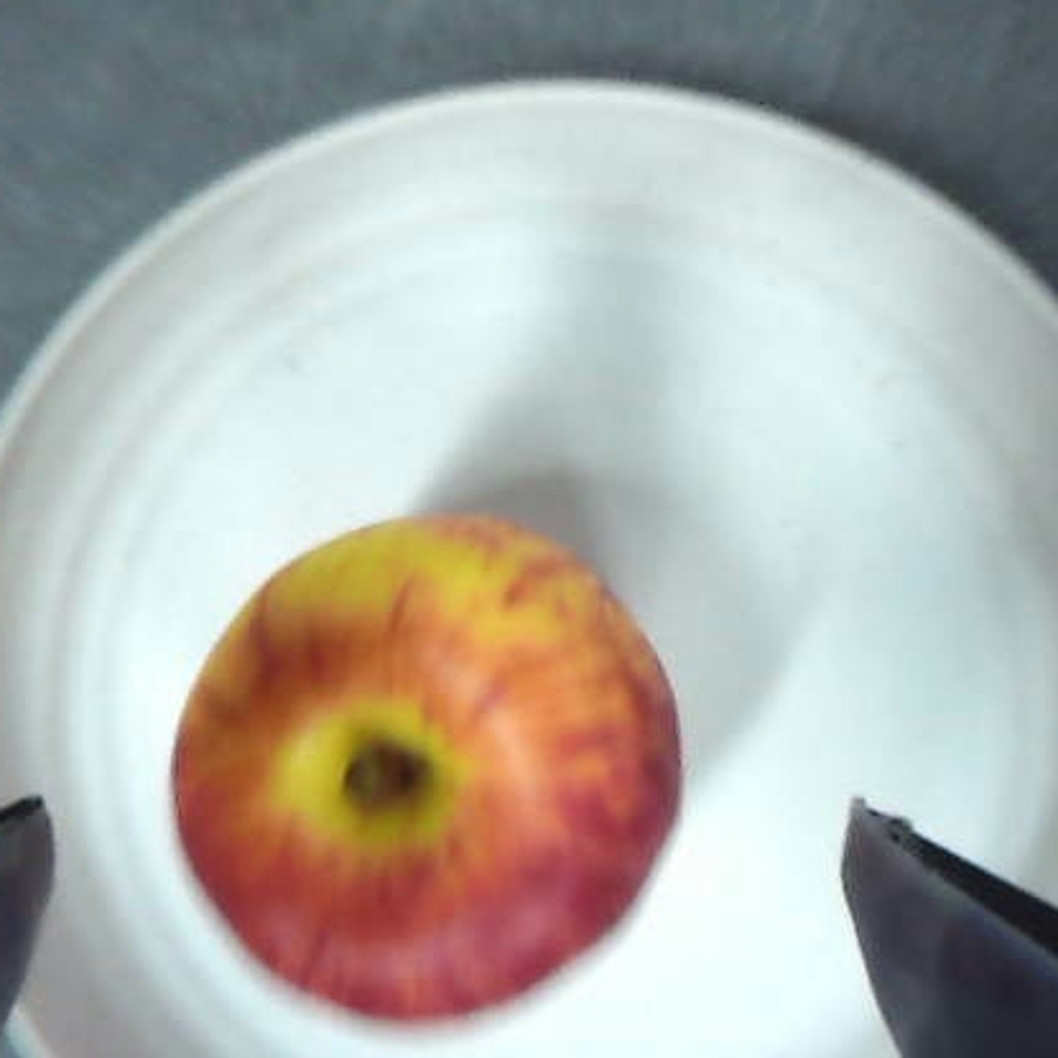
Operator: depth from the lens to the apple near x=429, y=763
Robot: roughly 141 mm
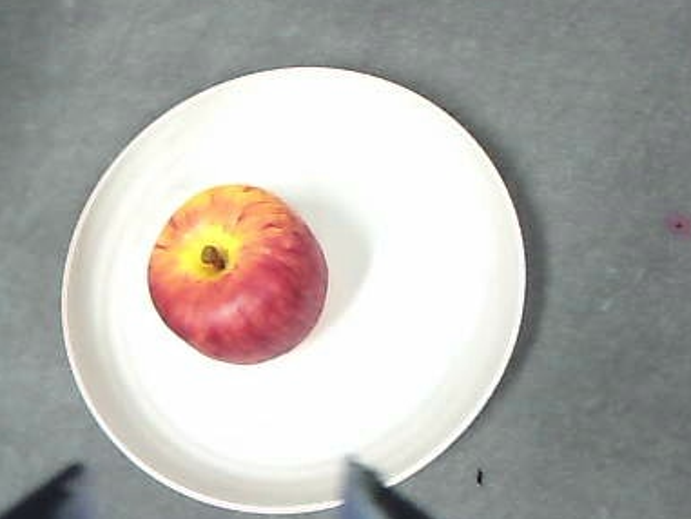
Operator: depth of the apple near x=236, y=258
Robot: roughly 315 mm
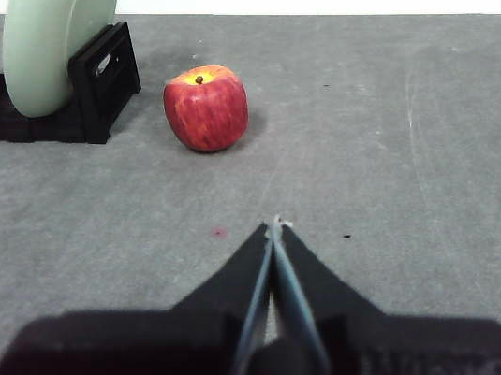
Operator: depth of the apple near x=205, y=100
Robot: roughly 343 mm
